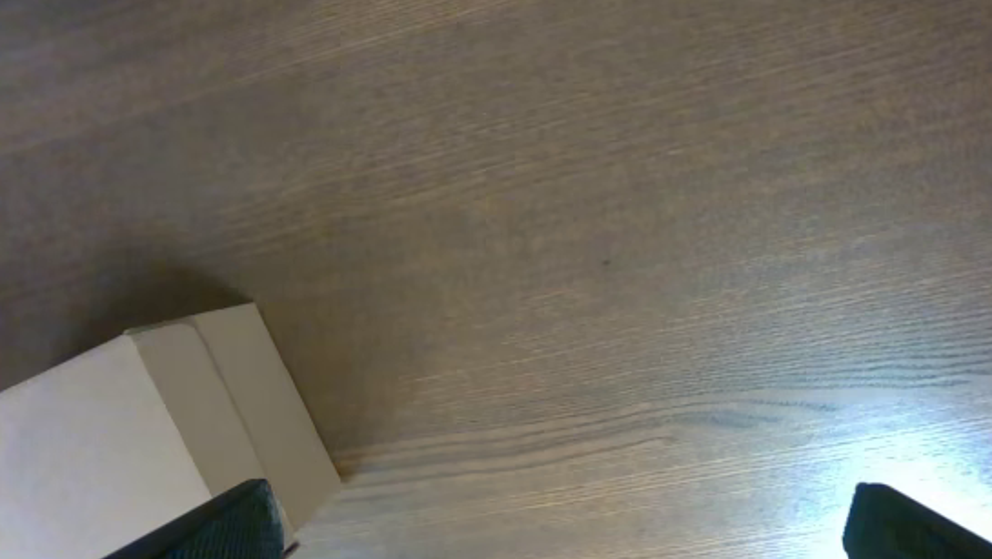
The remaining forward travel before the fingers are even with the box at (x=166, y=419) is 15.7 cm.
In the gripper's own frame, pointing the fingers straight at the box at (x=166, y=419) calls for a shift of 19.4 cm to the left and 10.1 cm down.
